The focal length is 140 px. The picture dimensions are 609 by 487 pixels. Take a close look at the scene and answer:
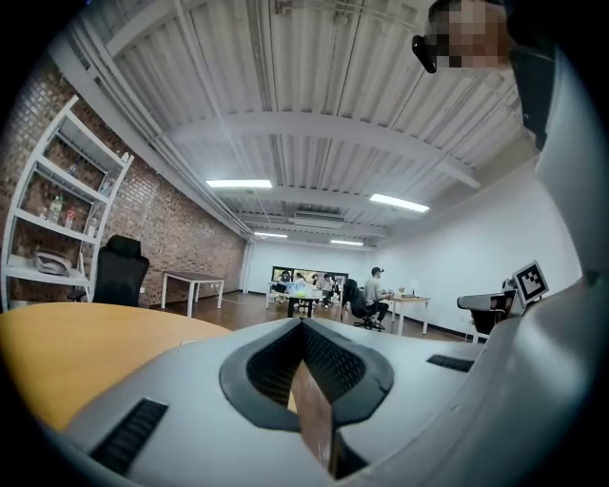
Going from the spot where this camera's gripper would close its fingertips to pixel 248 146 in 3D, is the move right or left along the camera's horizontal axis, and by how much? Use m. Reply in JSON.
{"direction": "left", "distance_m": 0.827}

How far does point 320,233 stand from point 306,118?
3.965m

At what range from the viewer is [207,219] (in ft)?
10.662

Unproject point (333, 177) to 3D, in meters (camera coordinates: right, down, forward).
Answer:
(0.571, -1.191, 2.463)

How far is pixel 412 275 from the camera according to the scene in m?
3.058

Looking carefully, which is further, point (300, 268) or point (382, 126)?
point (300, 268)

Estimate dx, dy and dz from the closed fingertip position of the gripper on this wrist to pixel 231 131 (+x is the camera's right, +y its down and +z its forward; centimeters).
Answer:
(-83.6, -135.7, 123.1)

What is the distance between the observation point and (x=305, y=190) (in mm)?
2863

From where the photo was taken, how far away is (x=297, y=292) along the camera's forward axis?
6.619 feet

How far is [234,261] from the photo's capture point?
4991 millimetres

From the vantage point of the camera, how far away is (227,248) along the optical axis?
4.464 metres

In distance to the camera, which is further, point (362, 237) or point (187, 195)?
point (362, 237)

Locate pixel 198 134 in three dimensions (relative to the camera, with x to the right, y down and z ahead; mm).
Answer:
(-1311, -1365, 1320)

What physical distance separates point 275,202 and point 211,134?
2317mm

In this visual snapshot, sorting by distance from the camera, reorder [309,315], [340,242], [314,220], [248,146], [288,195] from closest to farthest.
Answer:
[248,146]
[309,315]
[288,195]
[314,220]
[340,242]

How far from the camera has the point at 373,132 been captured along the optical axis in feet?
4.285

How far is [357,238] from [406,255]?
196.6 cm

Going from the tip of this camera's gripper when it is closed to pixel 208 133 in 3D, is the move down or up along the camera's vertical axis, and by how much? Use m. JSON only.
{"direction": "up", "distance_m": 1.396}

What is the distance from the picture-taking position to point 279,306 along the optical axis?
3.954 metres

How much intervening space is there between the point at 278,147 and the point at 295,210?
7.042ft

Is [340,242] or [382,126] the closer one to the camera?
[382,126]

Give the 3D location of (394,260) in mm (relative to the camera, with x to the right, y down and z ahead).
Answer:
(2762, 535, 3862)

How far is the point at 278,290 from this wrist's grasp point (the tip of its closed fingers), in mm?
2191

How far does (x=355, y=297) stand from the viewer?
7.396ft

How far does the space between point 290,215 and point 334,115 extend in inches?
123.06

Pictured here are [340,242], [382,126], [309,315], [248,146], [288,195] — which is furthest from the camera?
[340,242]

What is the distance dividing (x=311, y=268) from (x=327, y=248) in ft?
3.080
